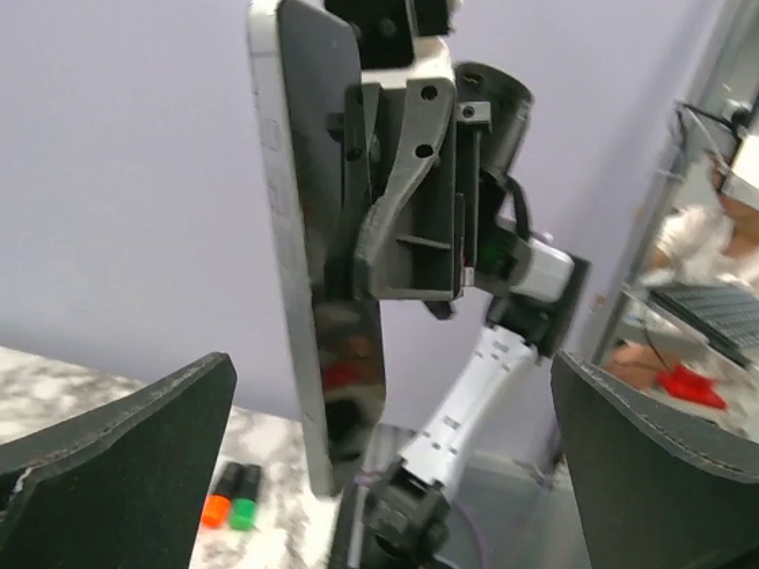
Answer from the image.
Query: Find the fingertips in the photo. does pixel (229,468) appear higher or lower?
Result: Lower
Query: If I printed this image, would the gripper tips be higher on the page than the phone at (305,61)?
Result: No
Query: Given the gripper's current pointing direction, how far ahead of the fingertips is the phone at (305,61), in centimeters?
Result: 5.6cm
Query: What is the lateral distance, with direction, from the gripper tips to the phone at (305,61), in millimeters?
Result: Left: 22mm
